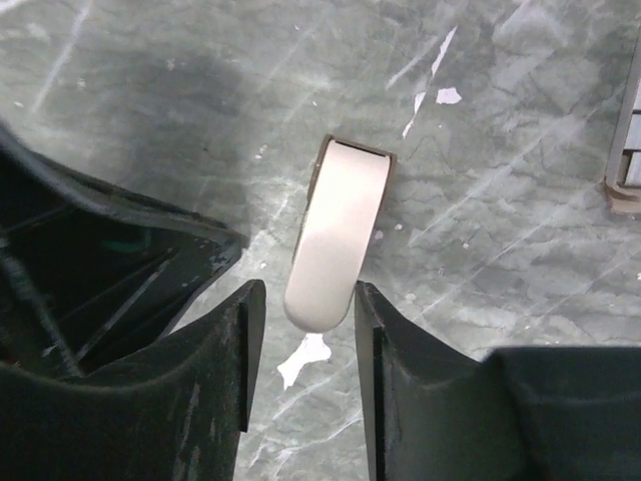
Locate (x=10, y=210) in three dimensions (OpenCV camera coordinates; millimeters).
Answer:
(-66, -6, 93)

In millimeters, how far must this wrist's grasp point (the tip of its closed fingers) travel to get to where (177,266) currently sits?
47

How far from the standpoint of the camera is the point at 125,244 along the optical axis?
5.08 inches

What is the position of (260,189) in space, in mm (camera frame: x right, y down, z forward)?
(-25, -21, 180)

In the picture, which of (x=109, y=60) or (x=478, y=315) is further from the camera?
(x=478, y=315)

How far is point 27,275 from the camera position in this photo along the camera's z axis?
0.317 feet

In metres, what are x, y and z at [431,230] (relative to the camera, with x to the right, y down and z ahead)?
(0.046, -0.004, 0.179)

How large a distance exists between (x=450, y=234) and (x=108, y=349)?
13.1 centimetres

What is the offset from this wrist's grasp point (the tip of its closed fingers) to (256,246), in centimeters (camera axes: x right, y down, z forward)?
(-2.4, -1.6, 4.0)

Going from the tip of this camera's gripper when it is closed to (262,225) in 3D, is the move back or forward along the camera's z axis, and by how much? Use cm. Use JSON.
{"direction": "forward", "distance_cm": 3.7}

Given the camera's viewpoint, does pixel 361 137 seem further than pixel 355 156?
Yes

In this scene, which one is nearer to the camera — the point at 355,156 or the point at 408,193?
the point at 355,156

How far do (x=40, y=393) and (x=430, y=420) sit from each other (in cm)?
4.1

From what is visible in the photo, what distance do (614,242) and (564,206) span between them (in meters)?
0.03

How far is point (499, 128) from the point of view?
0.532ft

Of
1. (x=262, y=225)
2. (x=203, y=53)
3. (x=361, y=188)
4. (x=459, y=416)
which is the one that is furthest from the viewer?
(x=262, y=225)

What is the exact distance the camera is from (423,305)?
0.19 metres

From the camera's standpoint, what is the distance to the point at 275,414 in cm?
22.2

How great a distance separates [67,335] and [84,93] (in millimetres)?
105

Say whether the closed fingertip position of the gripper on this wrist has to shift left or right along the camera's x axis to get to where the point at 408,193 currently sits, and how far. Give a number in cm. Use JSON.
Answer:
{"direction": "right", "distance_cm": 3.9}

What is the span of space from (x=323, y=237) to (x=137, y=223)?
0.184ft

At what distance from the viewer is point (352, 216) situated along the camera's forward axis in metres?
0.14

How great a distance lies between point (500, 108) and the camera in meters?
0.16

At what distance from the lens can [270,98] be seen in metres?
0.17

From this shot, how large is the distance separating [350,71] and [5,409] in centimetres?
15.1

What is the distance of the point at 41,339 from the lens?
0.339ft

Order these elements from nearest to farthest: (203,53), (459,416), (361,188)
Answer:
1. (459,416)
2. (361,188)
3. (203,53)
